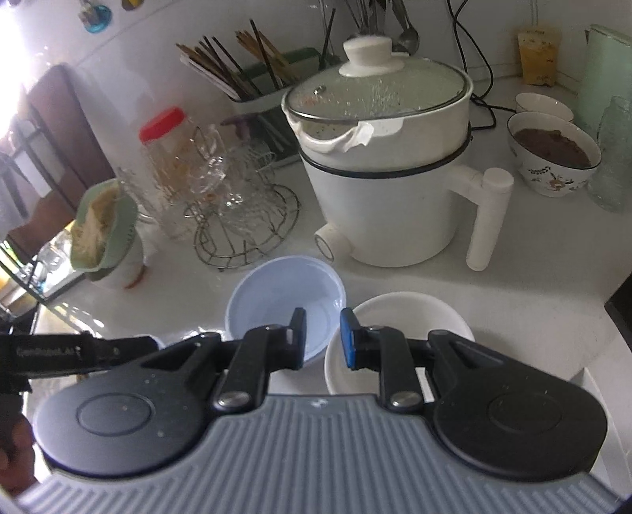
Give a pixel on a white bowl, and its distance along the optical axis in centimeters. (Use "skip" if it's out of view.)
=> [411, 316], 24.6 cm
For this image, is the camera closer to the red-lidded jar or not, when compared with the spot at pixel [386, 244]? Answer yes or no. (Use "skip" if it's out of view.)
=> no
Depth reading at the blue bowl? (Use "skip" if it's out of view.)
=> ~31.2 cm
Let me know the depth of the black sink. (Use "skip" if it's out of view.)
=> skip
